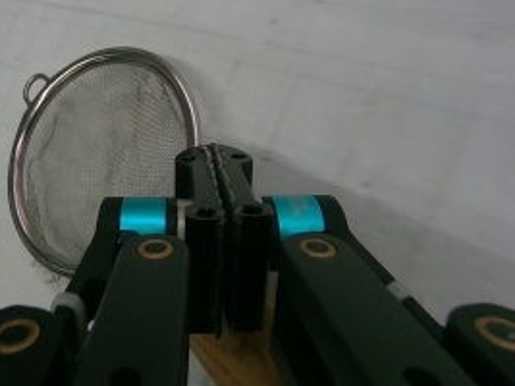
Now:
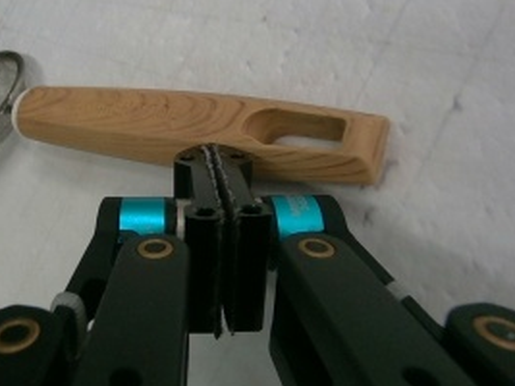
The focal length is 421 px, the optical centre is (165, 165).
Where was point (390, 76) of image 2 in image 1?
hidden
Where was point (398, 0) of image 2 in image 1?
hidden
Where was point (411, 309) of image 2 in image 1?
on the gripper
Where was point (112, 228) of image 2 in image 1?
on the gripper
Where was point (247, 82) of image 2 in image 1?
hidden
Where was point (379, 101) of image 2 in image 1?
hidden
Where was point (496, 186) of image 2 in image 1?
out of view
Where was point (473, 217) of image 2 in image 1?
out of view
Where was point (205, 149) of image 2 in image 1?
on the gripper
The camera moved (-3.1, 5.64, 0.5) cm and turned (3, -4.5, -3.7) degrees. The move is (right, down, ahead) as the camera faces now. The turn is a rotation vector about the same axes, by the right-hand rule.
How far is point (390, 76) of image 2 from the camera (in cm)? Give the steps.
Same point in image 1: hidden, so can't triangulate
Depth ≈ 9.9 cm
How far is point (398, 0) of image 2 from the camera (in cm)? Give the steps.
Same point in image 1: hidden, so can't triangulate
Depth ≈ 10.3 cm
